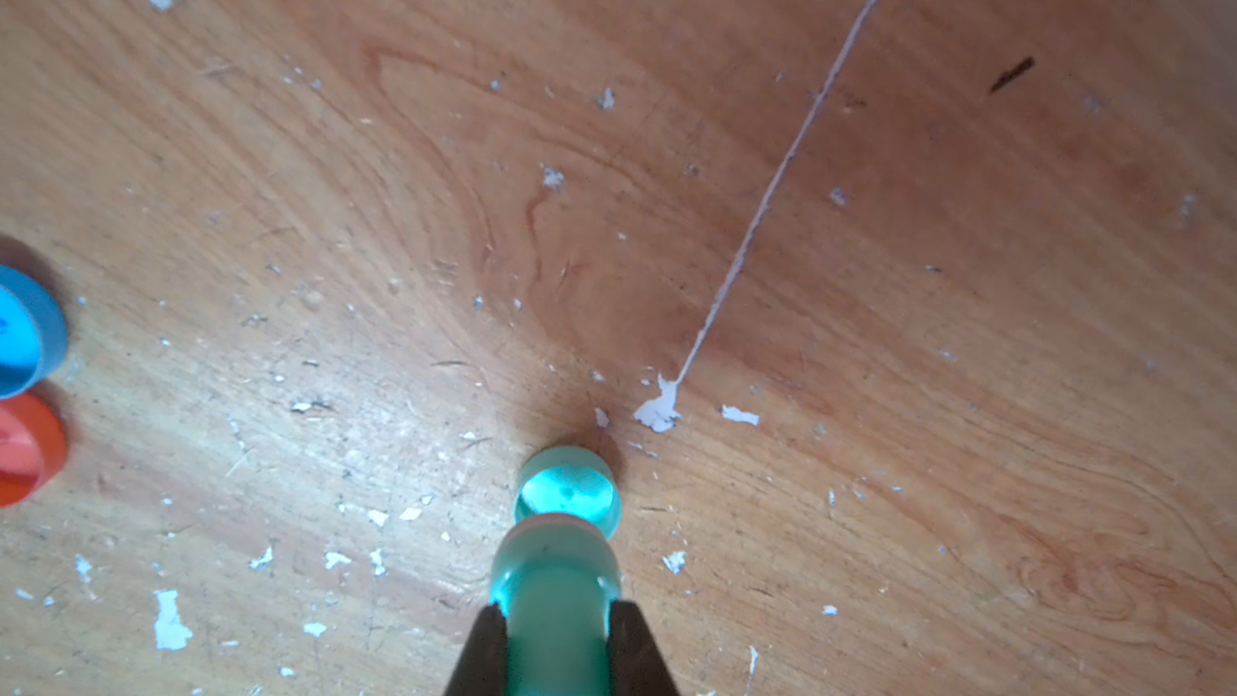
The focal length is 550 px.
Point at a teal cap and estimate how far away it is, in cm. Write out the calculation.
Pixel: (563, 480)
Edge pixels: (518, 478), (619, 498)
Size in pixels = sqrt((619 - 518)**2 + (498 - 478)**2) = 103 px
Physical size ~ 2.5 cm
Distance = focal length * physical size / size in pixels = 550 * 2.5 / 103 = 13.3 cm
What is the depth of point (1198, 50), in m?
0.12
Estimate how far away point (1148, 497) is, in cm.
15.3
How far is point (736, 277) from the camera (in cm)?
12.6
